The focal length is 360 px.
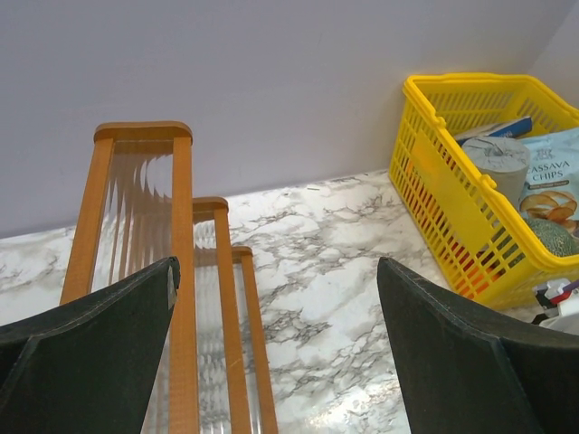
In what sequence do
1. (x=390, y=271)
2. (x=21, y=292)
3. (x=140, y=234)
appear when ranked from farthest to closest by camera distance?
(x=21, y=292), (x=140, y=234), (x=390, y=271)

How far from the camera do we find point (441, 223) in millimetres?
668

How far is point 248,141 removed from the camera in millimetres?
677

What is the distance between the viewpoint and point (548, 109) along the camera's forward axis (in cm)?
72.5

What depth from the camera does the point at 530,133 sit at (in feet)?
2.506

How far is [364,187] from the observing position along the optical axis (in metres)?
0.829

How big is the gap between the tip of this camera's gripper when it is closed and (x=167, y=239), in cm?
22.5

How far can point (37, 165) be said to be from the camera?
56.3 cm

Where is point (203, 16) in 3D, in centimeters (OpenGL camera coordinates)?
(-12.3, 28.3, -48.5)

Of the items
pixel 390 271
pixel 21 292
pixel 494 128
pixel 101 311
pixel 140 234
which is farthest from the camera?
pixel 494 128

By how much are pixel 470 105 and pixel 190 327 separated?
2.516 feet

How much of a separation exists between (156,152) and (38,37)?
0.213 m

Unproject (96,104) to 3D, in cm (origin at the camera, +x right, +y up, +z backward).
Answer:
(-29.2, 17.4, -52.4)

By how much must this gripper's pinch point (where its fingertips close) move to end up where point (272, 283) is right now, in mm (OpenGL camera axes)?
(-28, -94, -495)

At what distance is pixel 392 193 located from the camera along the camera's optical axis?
82.9 cm

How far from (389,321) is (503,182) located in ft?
1.719

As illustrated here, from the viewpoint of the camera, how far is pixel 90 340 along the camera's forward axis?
0.086 metres

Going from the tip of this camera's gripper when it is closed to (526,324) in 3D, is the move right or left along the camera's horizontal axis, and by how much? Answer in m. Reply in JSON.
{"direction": "right", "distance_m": 0.060}

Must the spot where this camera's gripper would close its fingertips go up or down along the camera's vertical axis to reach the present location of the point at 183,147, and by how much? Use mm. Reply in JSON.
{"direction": "up", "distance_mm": 104}

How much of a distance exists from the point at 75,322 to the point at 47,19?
0.503 m

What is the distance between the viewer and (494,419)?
0.222ft

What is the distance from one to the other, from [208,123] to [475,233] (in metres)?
0.485

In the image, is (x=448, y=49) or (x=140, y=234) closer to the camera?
(x=140, y=234)

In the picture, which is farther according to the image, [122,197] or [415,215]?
[415,215]

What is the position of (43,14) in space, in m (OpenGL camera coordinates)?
(-0.299, 0.250, -0.423)

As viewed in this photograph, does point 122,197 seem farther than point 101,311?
Yes

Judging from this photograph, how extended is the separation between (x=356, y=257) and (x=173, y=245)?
446 mm
